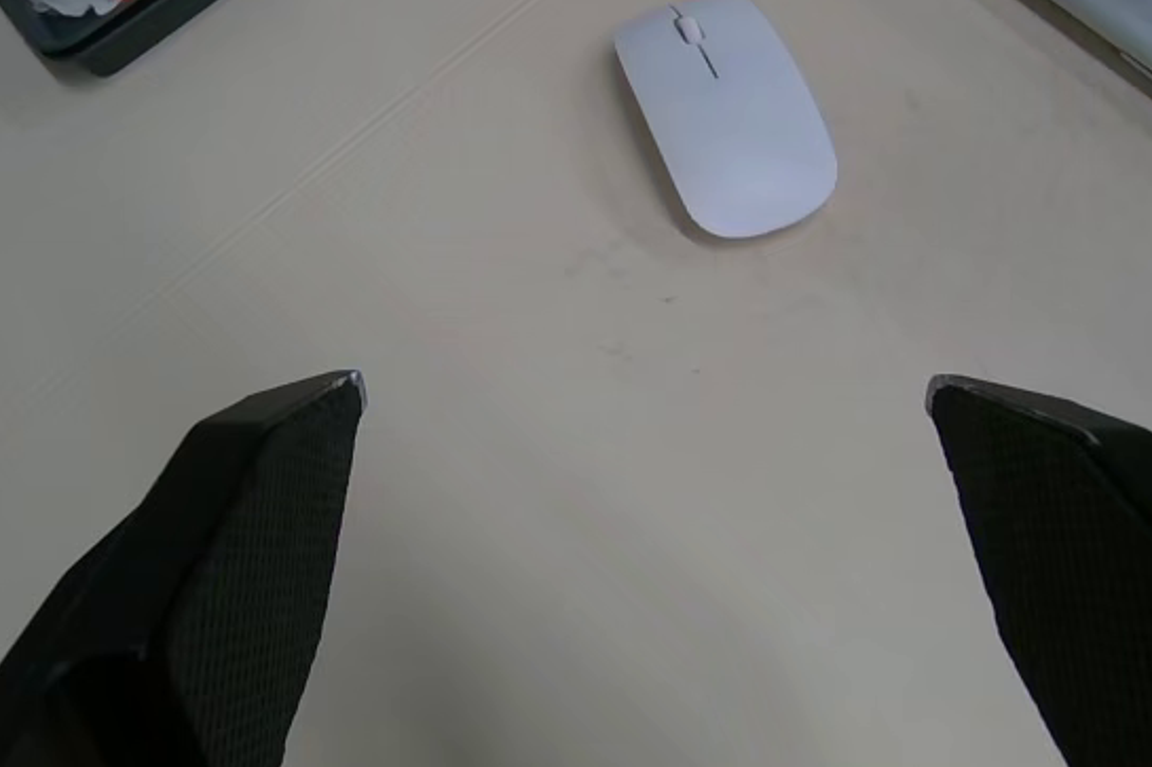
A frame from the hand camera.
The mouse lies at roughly 29cm from the camera.
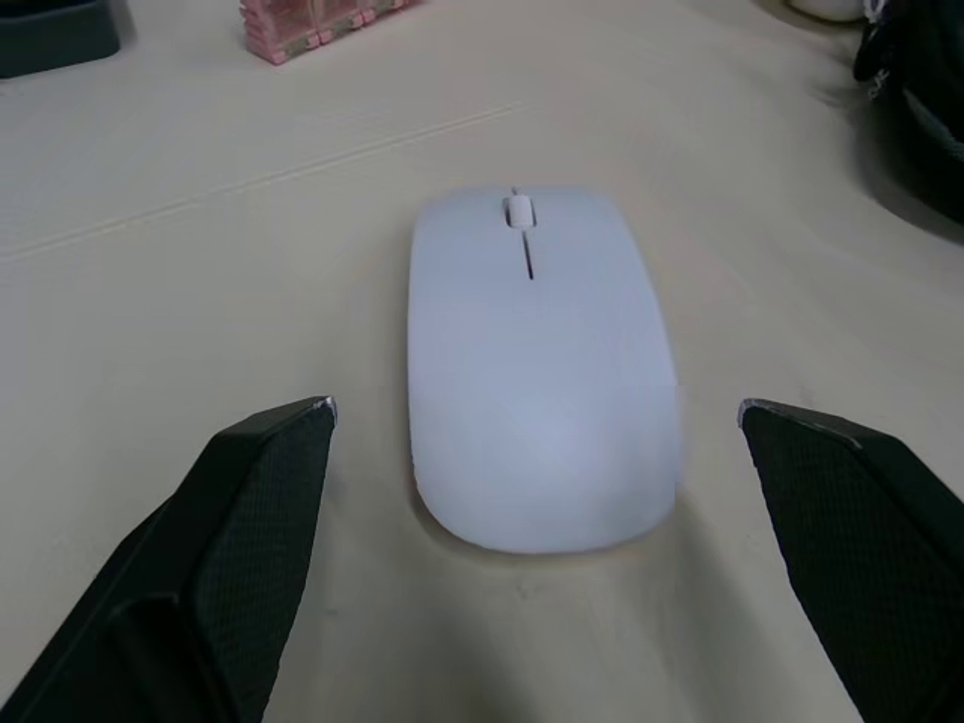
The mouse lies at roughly 12cm from the camera.
